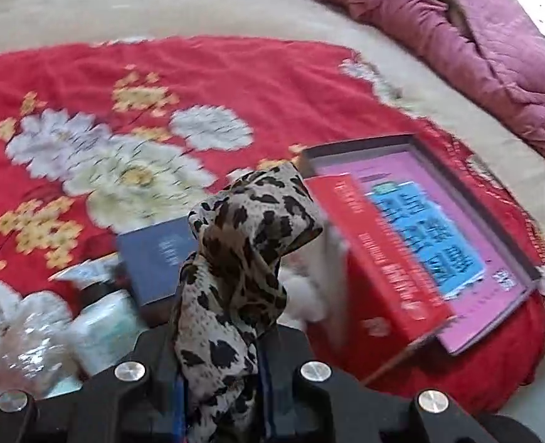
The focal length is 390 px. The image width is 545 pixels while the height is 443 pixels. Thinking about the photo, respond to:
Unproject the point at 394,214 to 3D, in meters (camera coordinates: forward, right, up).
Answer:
(0.483, 0.159, 0.008)

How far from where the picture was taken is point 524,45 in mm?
831

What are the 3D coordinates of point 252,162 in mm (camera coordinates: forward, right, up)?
(492, -25, 75)

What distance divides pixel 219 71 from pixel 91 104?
0.234 m

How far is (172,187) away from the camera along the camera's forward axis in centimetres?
43.0

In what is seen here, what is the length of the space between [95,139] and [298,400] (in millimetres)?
476

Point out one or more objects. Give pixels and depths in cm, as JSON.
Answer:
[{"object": "dark blue box", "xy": [160, 261], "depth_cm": 29.8}, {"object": "red flowered blanket", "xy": [28, 149], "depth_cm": 42.6}, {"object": "leopard-print scrunchie", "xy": [241, 299], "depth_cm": 9.0}, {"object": "red box", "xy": [386, 261], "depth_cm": 31.5}]

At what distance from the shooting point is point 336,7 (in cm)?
114.2

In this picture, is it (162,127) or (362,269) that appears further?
(162,127)

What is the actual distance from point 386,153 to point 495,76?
54.2 centimetres

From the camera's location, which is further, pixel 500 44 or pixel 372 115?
pixel 500 44

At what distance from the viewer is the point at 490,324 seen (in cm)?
37.9

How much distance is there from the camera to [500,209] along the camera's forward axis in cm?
55.9

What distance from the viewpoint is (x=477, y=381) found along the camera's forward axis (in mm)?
347

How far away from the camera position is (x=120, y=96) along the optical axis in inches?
20.84

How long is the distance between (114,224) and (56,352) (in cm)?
16.4

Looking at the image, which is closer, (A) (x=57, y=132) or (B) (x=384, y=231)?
(B) (x=384, y=231)

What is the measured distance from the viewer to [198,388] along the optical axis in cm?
7.5
